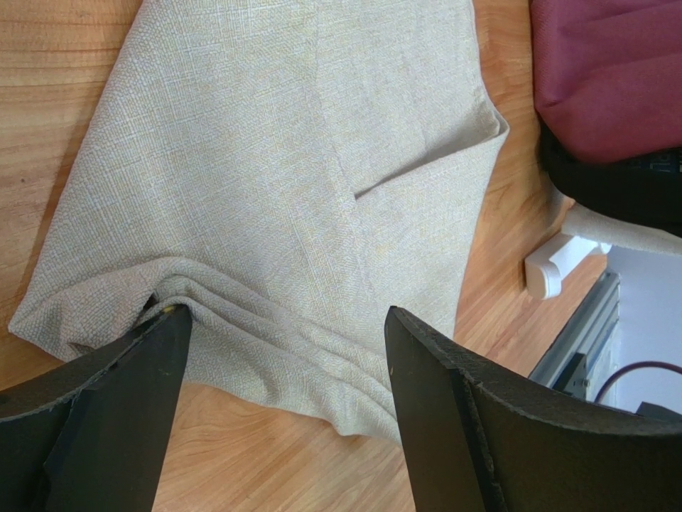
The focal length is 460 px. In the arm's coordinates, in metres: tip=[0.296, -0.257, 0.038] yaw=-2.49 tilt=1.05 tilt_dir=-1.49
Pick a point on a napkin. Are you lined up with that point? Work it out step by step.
Napkin: at (295, 159)
Where the gripper would land, going straight down: (233, 308)
Gap right in the picture ~ 0.031 m
Gap up in the picture ~ 0.057 m
Picture right, in the arm's axes = (cos(yaw), sin(yaw)) = (cos(-2.49), sin(-2.49)) = (-0.795, -0.606)
Picture up, in the arm's axes = (-sin(yaw), cos(yaw)) = (0.606, -0.795)
Move = gap right * picture right + gap up * picture up = 0.031 * (-0.795, -0.606) + 0.057 * (0.606, -0.795) = (0.010, -0.064) m
Target = tip + move = (0.296, -0.257) + (0.010, -0.064) = (0.306, -0.321) m
Distance to move = sqrt(0.010**2 + (-0.064)**2) = 0.065 m
Lined up (within 0.02 m)? 0.065 >= 0.02, so no
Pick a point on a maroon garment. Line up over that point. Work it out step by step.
Maroon garment: at (636, 63)
Where the gripper would land, going straight down: (233, 308)
Gap right in the picture ~ 0.331 m
Gap up in the picture ~ 0.157 m
Picture right, in the arm's axes = (cos(yaw), sin(yaw)) = (cos(-2.49), sin(-2.49)) = (-0.795, -0.606)
Picture up, in the arm's axes = (-sin(yaw), cos(yaw)) = (0.606, -0.795)
Move = gap right * picture right + gap up * picture up = 0.331 * (-0.795, -0.606) + 0.157 * (0.606, -0.795) = (-0.168, -0.325) m
Target = tip + move = (0.296, -0.257) + (-0.168, -0.325) = (0.128, -0.582) m
Distance to move = sqrt((-0.168)**2 + (-0.325)**2) = 0.366 m
Already lined up (within 0.02 m)? 0.366 >= 0.02, so no
